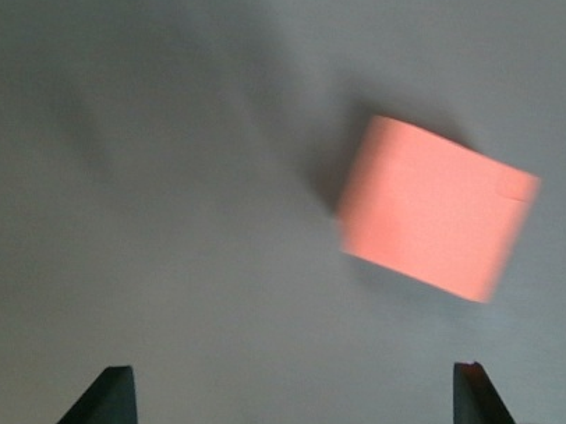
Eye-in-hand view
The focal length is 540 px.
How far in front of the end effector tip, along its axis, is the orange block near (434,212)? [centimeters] Around 6.7 cm forward.
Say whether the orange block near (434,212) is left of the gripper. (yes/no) No
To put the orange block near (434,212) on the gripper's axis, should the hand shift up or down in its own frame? Move up.
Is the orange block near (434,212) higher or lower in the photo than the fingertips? The orange block near (434,212) is higher in the photo.
